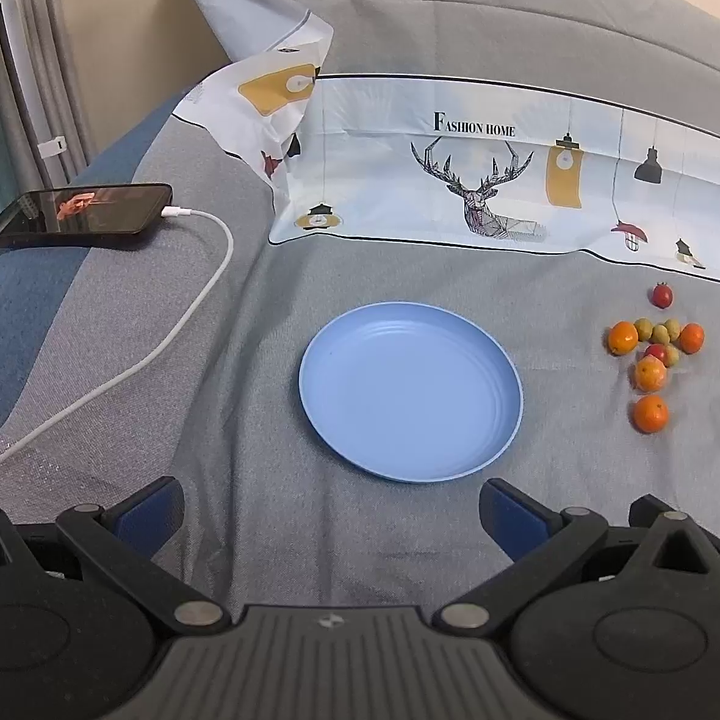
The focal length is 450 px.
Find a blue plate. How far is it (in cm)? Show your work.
Pixel: (409, 390)
Edges: (299, 392), (522, 392)
Size in the image = 522 − 299 = 223 px
True size ≈ 19.7 cm
Depth = focal length × true size / size in the image = 450 × 19.7 / 223 = 39.8 cm
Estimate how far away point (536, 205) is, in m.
0.618
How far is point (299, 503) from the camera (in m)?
0.330
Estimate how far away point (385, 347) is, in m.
0.431
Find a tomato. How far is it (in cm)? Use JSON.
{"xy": [650, 415], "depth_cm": 36.5}
